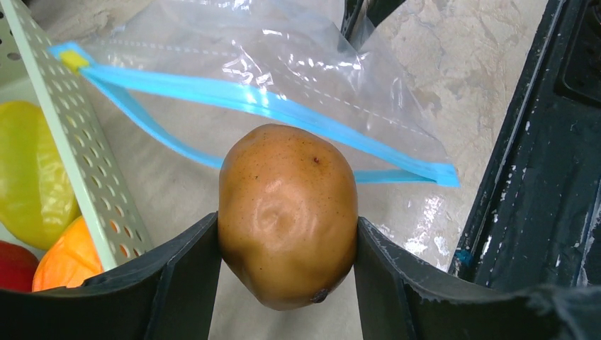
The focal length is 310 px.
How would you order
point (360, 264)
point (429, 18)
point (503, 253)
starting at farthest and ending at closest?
point (429, 18)
point (503, 253)
point (360, 264)

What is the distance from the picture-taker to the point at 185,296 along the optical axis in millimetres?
94

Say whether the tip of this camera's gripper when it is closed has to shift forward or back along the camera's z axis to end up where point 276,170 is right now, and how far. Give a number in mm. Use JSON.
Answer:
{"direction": "back", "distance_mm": 26}

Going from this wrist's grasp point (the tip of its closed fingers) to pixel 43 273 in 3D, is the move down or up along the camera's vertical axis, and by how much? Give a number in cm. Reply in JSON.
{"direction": "down", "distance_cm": 2.7}

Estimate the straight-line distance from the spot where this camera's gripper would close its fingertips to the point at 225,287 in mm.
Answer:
89

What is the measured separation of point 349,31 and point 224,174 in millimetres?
131

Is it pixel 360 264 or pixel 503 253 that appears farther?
pixel 503 253

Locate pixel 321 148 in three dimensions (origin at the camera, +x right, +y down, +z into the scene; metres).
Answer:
(0.008, -0.010, 0.136)

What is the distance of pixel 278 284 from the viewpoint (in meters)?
0.113

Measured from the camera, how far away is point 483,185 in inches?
9.25

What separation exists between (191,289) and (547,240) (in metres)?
0.242

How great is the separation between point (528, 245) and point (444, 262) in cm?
6.2

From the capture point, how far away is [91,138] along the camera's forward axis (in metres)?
0.200

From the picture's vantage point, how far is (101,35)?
0.274 m

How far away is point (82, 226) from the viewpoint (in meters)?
0.166

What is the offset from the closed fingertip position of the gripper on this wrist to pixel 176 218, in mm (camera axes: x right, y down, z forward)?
(-84, 9, 70)

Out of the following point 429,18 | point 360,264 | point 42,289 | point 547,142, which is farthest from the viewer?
point 429,18

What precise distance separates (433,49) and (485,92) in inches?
2.37

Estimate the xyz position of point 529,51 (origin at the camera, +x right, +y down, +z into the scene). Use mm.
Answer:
(212, -113, 284)

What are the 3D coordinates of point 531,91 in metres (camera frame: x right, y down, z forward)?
(0.200, -0.071, 0.266)

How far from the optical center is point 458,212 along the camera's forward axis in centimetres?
22.7

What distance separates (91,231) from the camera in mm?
132

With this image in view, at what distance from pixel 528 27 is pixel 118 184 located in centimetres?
38.5

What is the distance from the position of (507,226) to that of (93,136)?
0.300 meters

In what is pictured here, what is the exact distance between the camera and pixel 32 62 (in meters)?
0.160

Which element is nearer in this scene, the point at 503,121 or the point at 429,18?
the point at 503,121
